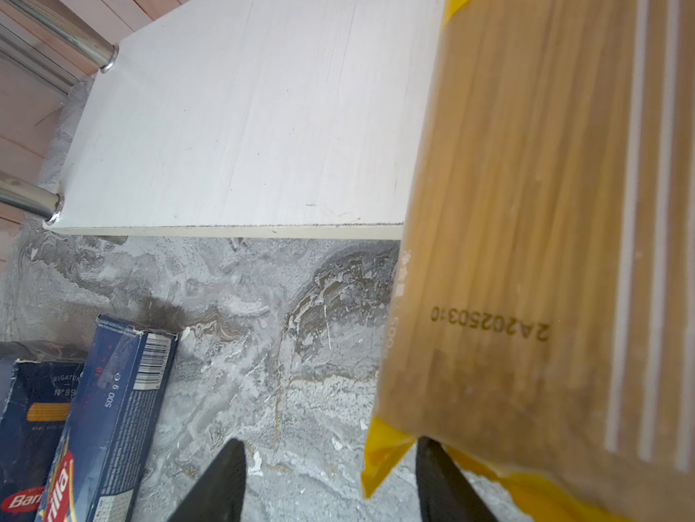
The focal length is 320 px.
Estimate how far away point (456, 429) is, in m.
0.09
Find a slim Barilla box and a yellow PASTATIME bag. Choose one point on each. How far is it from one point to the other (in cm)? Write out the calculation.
Slim Barilla box: pixel (98, 464), depth ~ 23.0 cm
Yellow PASTATIME bag: pixel (565, 351), depth ~ 7.6 cm
Offset across the image ~ 24.7 cm
Depth offset = 23.0 - 7.6 = 15.4 cm
Straight-line distance = sqrt(offset across the image**2 + depth offset**2) = sqrt(24.7**2 + 15.4**2) = 29.1 cm
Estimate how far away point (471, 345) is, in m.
0.09
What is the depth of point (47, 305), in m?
0.42
